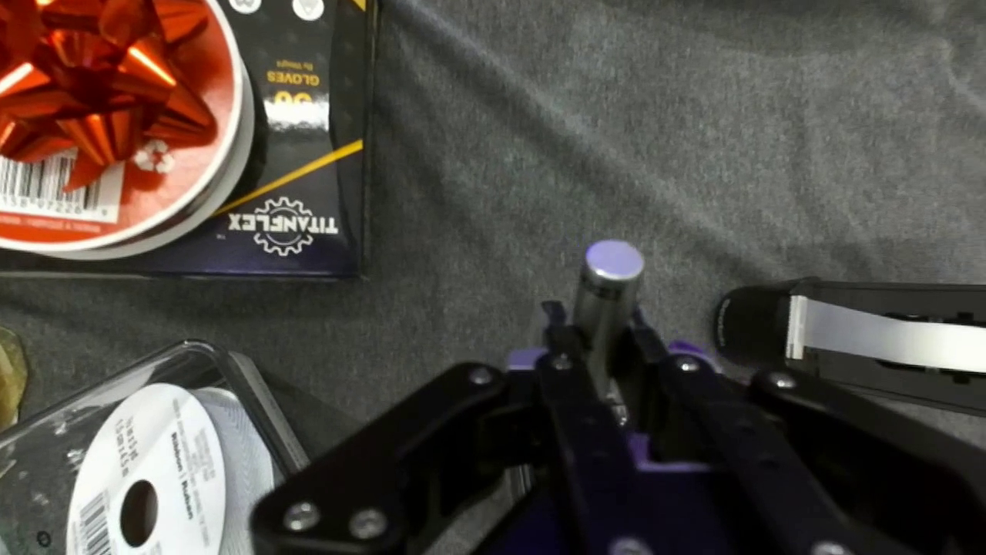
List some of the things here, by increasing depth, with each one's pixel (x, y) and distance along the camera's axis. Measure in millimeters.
red gift bow: [102, 79], 140 mm
clear plastic container: [41, 456], 212 mm

